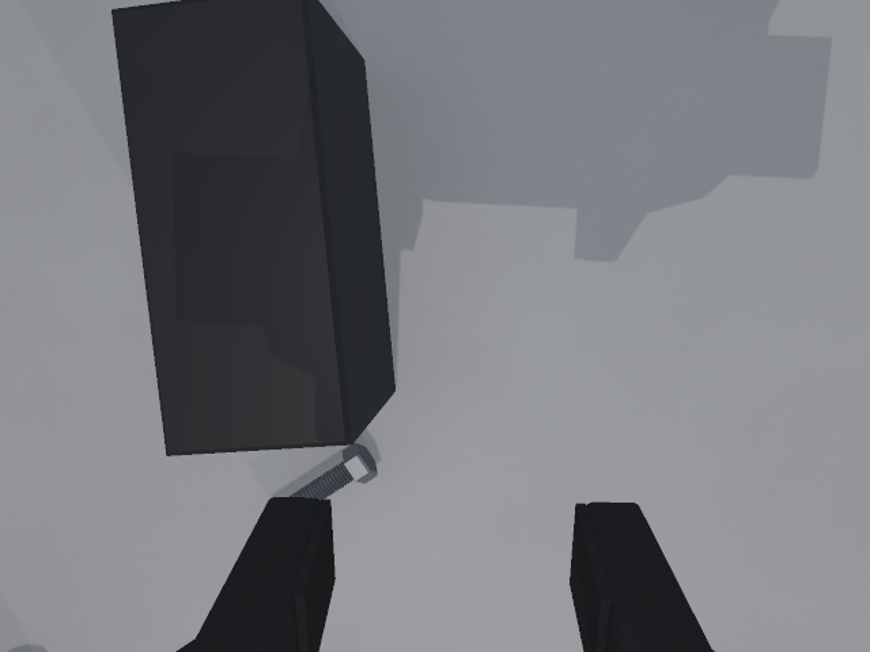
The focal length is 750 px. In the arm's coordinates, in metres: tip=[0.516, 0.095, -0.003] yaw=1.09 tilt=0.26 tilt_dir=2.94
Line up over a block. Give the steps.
Block: pixel (256, 223)
Spot straight below the gripper: (476, 421)
Gap right in the image ~ -0.040 m
Gap up in the image ~ 0.050 m
Image right, in the arm's axes = (cos(yaw), sin(yaw)) = (cos(1.09), sin(1.09)) = (0.462, 0.887)
Image up, in the arm's axes = (-sin(yaw), cos(yaw)) = (-0.887, 0.462)
Move = gap right * image right + gap up * image up = -0.040 * (0.462, 0.887) + 0.050 * (-0.887, 0.462) = (-0.063, -0.012) m
Goal = tip + move = (0.516, 0.095) + (-0.063, -0.012) = (0.453, 0.083) m
Distance to move = sqrt((-0.063)**2 + (-0.012)**2) = 0.064 m
Lined up to begin with (within 0.02 m)? 0.064 >= 0.02, so no
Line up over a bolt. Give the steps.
Bolt: pixel (341, 473)
Spot straight below the gripper: (476, 421)
Gap right in the image ~ -0.035 m
Gap up in the image ~ -0.014 m
Image right, in the arm's axes = (cos(yaw), sin(yaw)) = (cos(1.09), sin(1.09)) = (0.462, 0.887)
Image up, in the arm's axes = (-sin(yaw), cos(yaw)) = (-0.887, 0.462)
Move = gap right * image right + gap up * image up = -0.035 * (0.462, 0.887) + (-0.014) * (-0.887, 0.462) = (-0.004, -0.038) m
Goal = tip + move = (0.516, 0.095) + (-0.004, -0.038) = (0.512, 0.057) m
Distance to move = sqrt((-0.004)**2 + (-0.038)**2) = 0.038 m
Lined up to begin with (within 0.02 m)? 0.038 >= 0.02, so no
